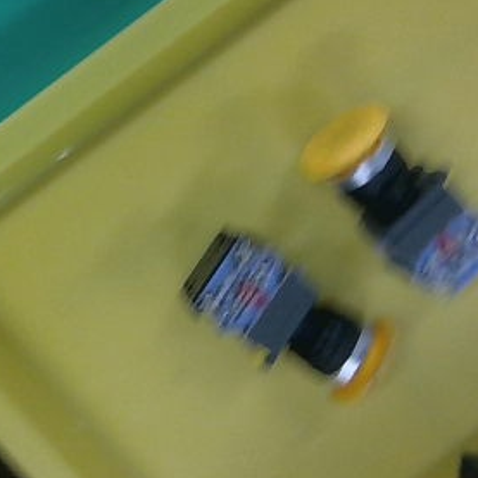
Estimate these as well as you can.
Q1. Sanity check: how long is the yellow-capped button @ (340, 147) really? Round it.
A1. Best guess, 4 cm.

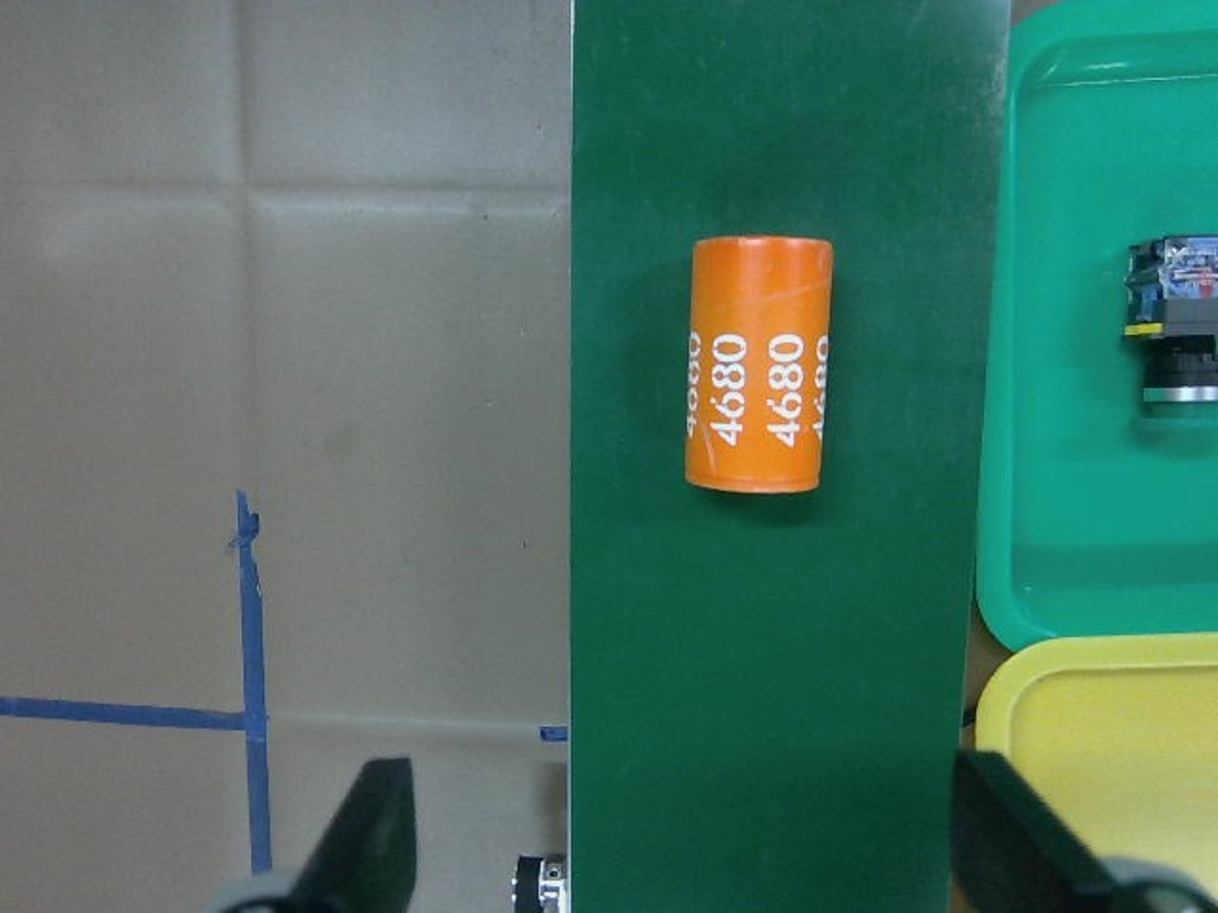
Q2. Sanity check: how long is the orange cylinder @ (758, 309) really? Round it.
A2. Best guess, 8 cm.

